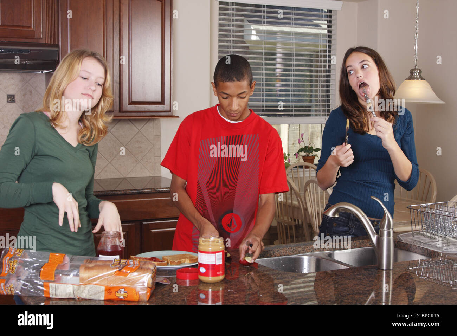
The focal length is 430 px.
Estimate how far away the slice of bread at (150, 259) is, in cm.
134.2
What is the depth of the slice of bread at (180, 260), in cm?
136.0
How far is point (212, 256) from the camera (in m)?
1.171
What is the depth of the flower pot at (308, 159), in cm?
396.9
